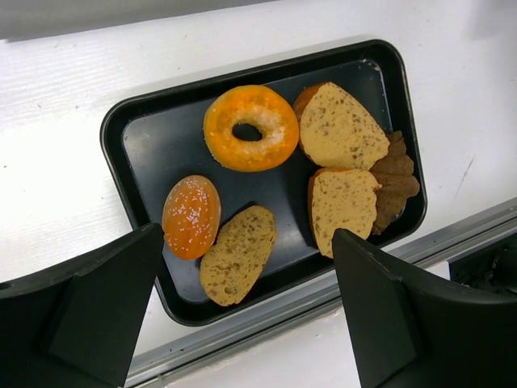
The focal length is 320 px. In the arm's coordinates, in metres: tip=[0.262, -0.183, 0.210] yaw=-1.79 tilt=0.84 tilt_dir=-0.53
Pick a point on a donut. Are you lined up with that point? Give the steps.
Donut: at (255, 105)
Where the gripper would land if lowered vertically: (199, 199)
Gap right in the picture ≈ 0.054 m
Gap up in the picture ≈ 0.089 m
Picture right, in the arm's axes = (cos(yaw), sin(yaw)) = (cos(-1.79), sin(-1.79)) = (-0.217, -0.976)
Picture up, in the arm's axes = (-sin(yaw), cos(yaw)) = (0.976, -0.217)
Move = gap right × picture right + gap up × picture up = 0.054 × (-0.217, -0.976) + 0.089 × (0.976, -0.217) = (0.075, -0.072) m
New position = tip + move = (0.262, -0.183) + (0.075, -0.072) = (0.337, -0.255) m
Length of the move = √(0.075² + (-0.072)²) = 0.104 m
Lined up (within 0.02 m)? 0.104 ≥ 0.02, so no
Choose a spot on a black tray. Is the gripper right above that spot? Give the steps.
Black tray: at (151, 133)
Where the gripper would land if lowered vertically: (199, 199)
Gap right in the picture ≈ -0.042 m
Gap up in the picture ≈ 0.062 m
Picture right, in the arm's axes = (cos(yaw), sin(yaw)) = (cos(-1.79), sin(-1.79)) = (-0.217, -0.976)
Picture up, in the arm's axes = (-sin(yaw), cos(yaw)) = (0.976, -0.217)
Move = gap right × picture right + gap up × picture up = -0.042 × (-0.217, -0.976) + 0.062 × (0.976, -0.217) = (0.070, 0.028) m
New position = tip + move = (0.262, -0.183) + (0.070, 0.028) = (0.332, -0.155) m
Length of the move = √(0.070² + 0.028²) = 0.075 m
Lined up (within 0.02 m)? 0.075 ≥ 0.02, so no
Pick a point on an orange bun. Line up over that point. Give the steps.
Orange bun: at (191, 218)
Where the gripper would land if lowered vertically: (199, 199)
Gap right in the picture ≈ -0.008 m
Gap up in the picture ≈ -0.017 m
Picture right, in the arm's axes = (cos(yaw), sin(yaw)) = (cos(-1.79), sin(-1.79)) = (-0.217, -0.976)
Picture up, in the arm's axes = (-sin(yaw), cos(yaw)) = (0.976, -0.217)
Move = gap right × picture right + gap up × picture up = -0.008 × (-0.217, -0.976) + (-0.017) × (0.976, -0.217) = (-0.015, 0.011) m
New position = tip + move = (0.262, -0.183) + (-0.015, 0.011) = (0.247, -0.172) m
Length of the move = √((-0.015)² + 0.011²) = 0.019 m
Lined up before moving (within 0.02 m)? 0.019 < 0.02, so yes
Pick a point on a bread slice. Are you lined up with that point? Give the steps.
Bread slice: at (234, 263)
Where the gripper would land if lowered vertically: (199, 199)
Gap right in the picture ≈ 0.038 m
Gap up in the picture ≈ -0.069 m
Picture right, in the arm's axes = (cos(yaw), sin(yaw)) = (cos(-1.79), sin(-1.79)) = (-0.217, -0.976)
Picture up, in the arm's axes = (-sin(yaw), cos(yaw)) = (0.976, -0.217)
Move = gap right × picture right + gap up × picture up = 0.038 × (-0.217, -0.976) + (-0.069) × (0.976, -0.217) = (-0.076, -0.022) m
New position = tip + move = (0.262, -0.183) + (-0.076, -0.022) = (0.186, -0.205) m
Length of the move = √((-0.076)² + (-0.022)²) = 0.079 m
Lined up (within 0.02 m)? 0.079 ≥ 0.02, so no
